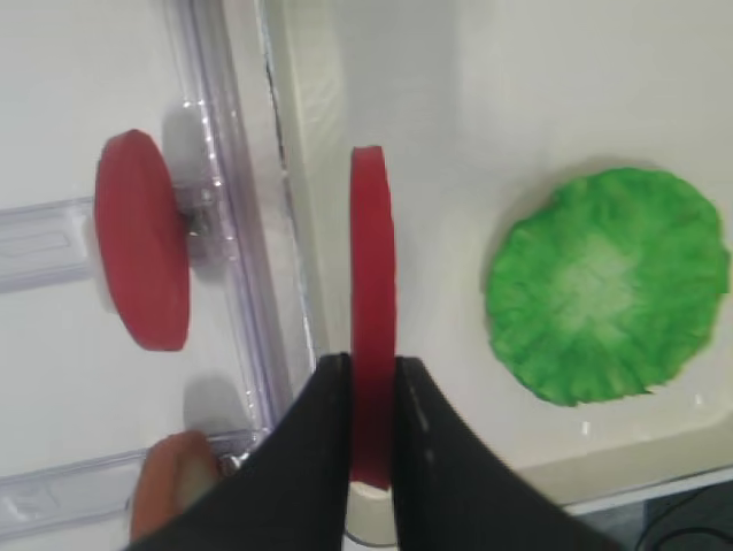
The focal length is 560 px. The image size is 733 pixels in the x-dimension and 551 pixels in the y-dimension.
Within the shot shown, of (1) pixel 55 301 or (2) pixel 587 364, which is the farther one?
(2) pixel 587 364

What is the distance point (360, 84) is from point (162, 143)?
0.086m

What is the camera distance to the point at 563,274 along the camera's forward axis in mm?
262

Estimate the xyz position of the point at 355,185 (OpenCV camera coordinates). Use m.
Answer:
(-0.002, -0.018, 0.114)

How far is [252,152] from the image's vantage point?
23.7 cm

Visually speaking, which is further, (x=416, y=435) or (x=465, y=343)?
(x=465, y=343)

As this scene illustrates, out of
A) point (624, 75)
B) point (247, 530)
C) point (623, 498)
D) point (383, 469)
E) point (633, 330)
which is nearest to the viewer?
point (247, 530)

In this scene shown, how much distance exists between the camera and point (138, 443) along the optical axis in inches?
11.03

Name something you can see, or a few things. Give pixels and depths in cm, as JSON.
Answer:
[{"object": "pinkish-red tomato slice", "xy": [372, 276], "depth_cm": 10.7}]

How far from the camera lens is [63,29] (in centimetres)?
21.2

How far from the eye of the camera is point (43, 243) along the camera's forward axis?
0.787ft

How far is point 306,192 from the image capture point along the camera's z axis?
24.7 cm

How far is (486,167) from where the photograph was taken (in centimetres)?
25.4

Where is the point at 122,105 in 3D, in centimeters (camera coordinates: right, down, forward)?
(-9.8, -6.8, 22.4)

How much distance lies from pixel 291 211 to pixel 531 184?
111mm

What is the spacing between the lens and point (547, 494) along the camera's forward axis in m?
0.315

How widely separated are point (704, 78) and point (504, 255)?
120 mm

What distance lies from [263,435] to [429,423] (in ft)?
0.714
